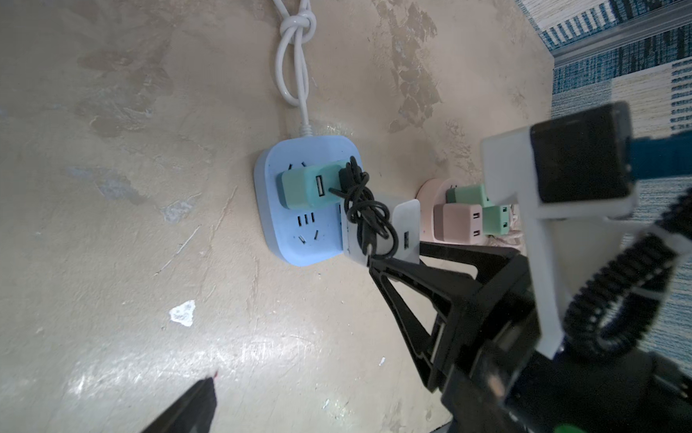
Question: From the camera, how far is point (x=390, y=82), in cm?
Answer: 29.4cm.

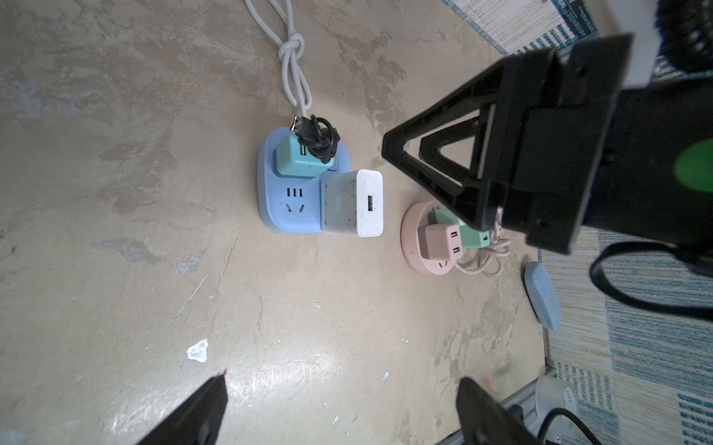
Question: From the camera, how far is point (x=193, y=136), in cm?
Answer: 21.6cm.

